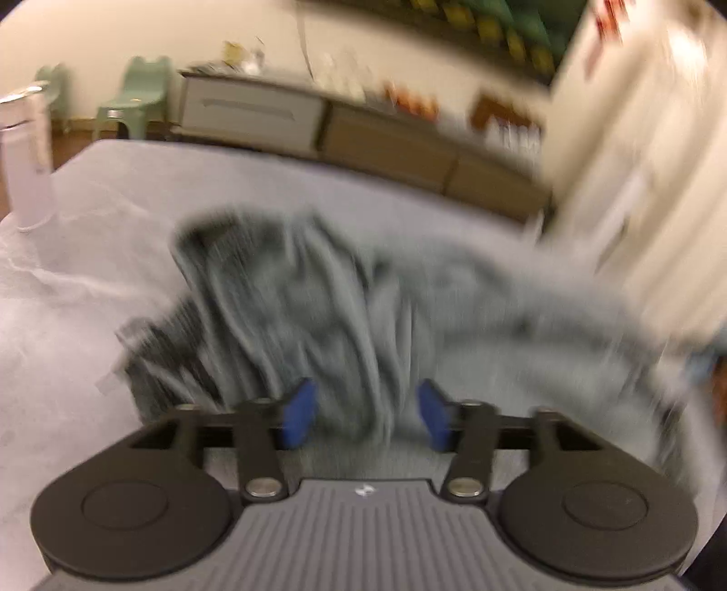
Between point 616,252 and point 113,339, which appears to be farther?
point 616,252

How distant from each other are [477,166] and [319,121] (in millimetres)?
725

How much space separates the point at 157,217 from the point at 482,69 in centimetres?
177.2

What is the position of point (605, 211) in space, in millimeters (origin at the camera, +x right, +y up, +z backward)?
(1338, 563, -1513)

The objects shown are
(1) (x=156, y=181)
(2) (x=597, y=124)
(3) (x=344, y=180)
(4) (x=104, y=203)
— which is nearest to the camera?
(4) (x=104, y=203)

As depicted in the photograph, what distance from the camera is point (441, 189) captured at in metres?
1.472

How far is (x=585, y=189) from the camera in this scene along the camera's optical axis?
1572 mm

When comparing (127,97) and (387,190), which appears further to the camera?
(127,97)

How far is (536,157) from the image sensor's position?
133.9cm

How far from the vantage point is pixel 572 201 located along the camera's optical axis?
167.2 centimetres

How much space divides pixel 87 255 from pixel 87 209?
0.320ft

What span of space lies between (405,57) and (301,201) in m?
1.454

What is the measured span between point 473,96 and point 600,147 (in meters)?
0.795

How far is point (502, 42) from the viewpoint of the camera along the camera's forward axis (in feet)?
3.856

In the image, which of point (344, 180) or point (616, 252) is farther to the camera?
point (616, 252)

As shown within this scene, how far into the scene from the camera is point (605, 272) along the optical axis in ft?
5.898

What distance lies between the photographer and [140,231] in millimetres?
303

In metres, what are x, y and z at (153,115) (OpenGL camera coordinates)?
(-1.049, 0.958, -1.217)

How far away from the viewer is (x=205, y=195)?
0.384 metres

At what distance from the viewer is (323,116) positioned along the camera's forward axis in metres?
1.239

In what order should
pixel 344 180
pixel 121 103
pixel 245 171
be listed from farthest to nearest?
pixel 121 103
pixel 344 180
pixel 245 171

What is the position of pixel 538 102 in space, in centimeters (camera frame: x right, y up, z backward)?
(96.6, 117.9, -147.9)

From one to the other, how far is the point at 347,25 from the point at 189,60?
0.825 metres
